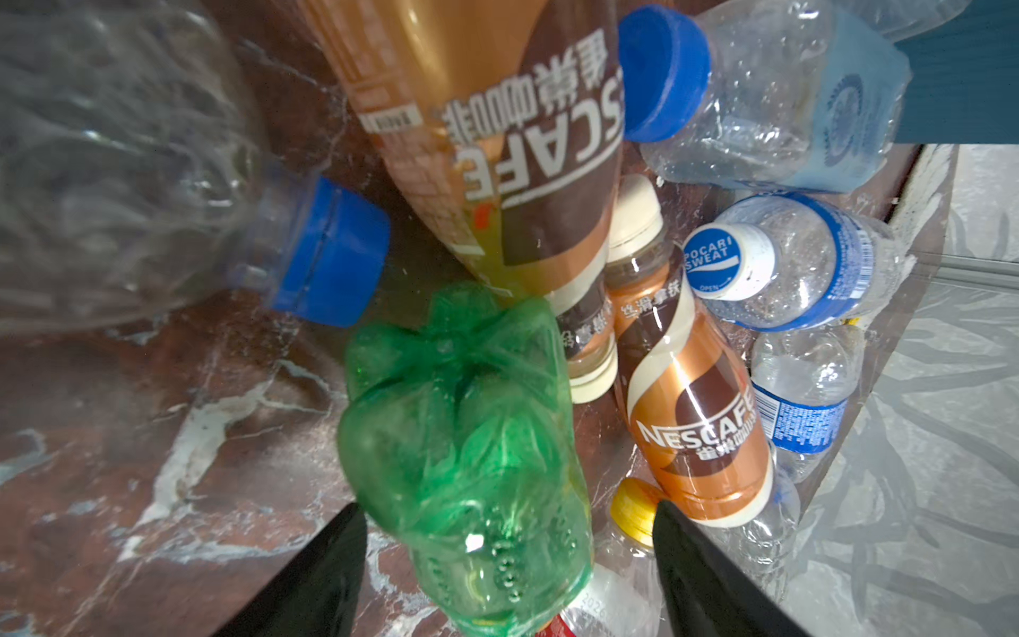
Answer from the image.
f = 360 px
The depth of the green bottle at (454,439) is 7 centimeters.
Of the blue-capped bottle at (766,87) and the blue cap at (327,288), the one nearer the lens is the blue cap.
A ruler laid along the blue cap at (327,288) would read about 3 centimeters.
